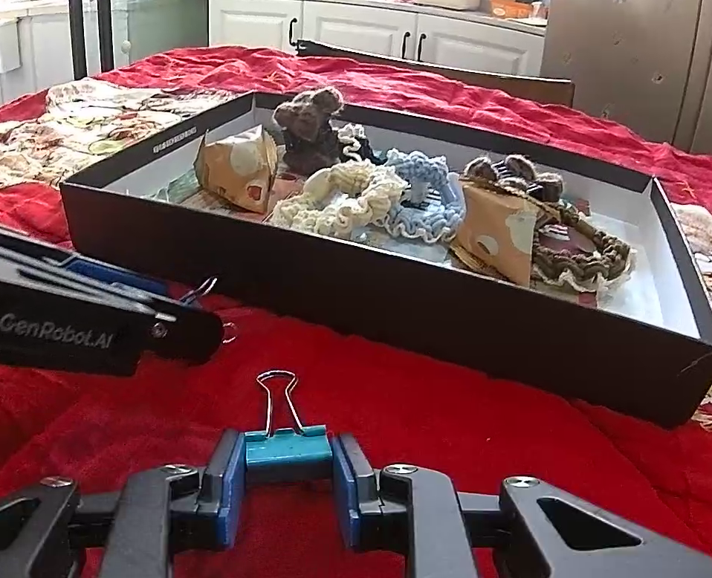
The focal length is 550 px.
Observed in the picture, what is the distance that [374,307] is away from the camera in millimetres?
225

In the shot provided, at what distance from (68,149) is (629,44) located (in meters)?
1.315

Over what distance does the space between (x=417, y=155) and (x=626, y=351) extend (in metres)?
0.174

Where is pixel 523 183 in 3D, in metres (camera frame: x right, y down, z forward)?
(0.097, -0.061, 0.306)

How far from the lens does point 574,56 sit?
1.265 m

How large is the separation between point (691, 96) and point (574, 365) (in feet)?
4.385

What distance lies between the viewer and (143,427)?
177 mm

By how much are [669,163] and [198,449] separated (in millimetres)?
546

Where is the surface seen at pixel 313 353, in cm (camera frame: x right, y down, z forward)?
(-1.7, 2.6, 22.4)

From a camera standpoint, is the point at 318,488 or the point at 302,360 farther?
the point at 302,360

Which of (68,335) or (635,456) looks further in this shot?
(635,456)

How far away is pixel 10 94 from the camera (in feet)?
8.175

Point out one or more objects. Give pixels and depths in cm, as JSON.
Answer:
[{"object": "teal binder clip", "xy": [287, 449], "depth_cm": 13.1}]

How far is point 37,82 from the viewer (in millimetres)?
2348

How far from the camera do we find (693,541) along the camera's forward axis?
0.153 m

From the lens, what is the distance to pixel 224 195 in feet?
1.016

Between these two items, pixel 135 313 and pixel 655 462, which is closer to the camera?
pixel 135 313

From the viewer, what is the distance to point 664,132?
4.057ft
